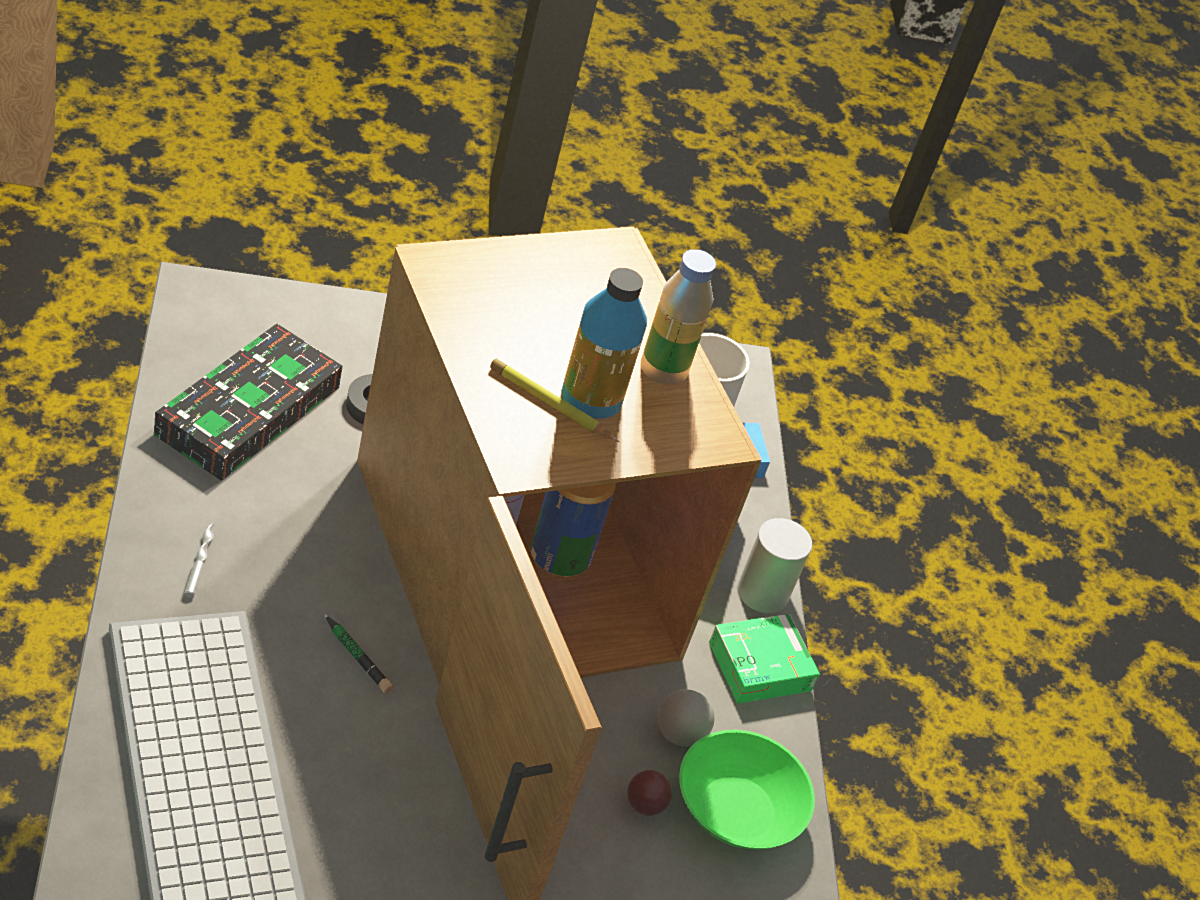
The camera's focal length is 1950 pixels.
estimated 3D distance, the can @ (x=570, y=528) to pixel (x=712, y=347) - 0.4 metres
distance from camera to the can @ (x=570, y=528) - 2.0 metres
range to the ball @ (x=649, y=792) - 1.8 metres
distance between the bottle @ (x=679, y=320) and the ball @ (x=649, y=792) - 0.4 metres
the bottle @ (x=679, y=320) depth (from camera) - 1.8 metres
